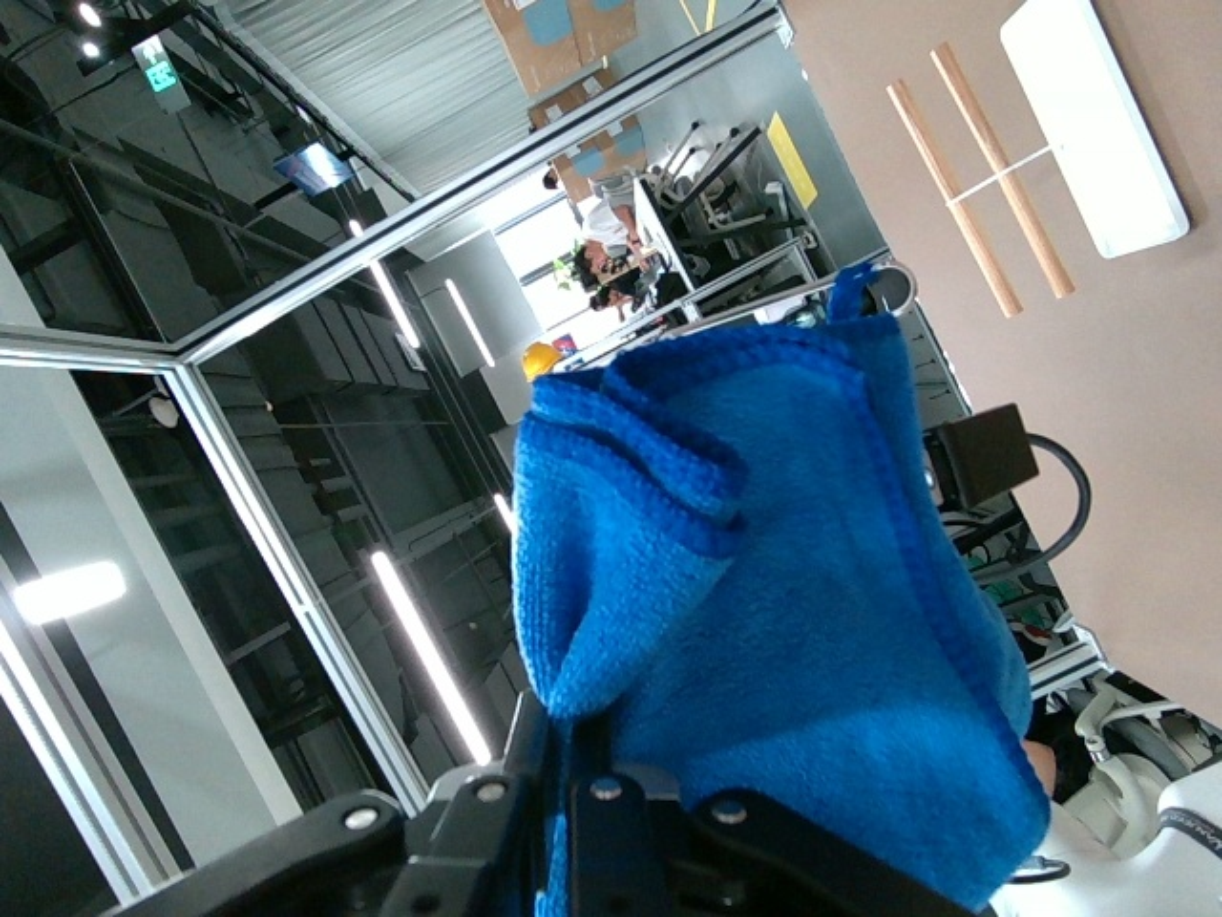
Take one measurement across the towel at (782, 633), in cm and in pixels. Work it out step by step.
Physical size ≈ 8.7 cm
Endpoints: (551, 715), (967, 569)
Apparent size = sqrt((967 - 551)^2 + (715 - 569)^2) = 441 px
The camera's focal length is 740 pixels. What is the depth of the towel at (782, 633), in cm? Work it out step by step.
Distance from the camera = focal length * physical size / apparent size = 740 * 8.7 / 441 = 14.6 cm
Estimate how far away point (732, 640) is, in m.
0.140
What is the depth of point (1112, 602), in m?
1.046
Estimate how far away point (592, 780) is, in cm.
11.9
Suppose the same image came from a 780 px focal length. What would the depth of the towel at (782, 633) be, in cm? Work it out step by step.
Distance from the camera = focal length * physical size / apparent size = 780 * 8.7 / 441 = 15.4 cm
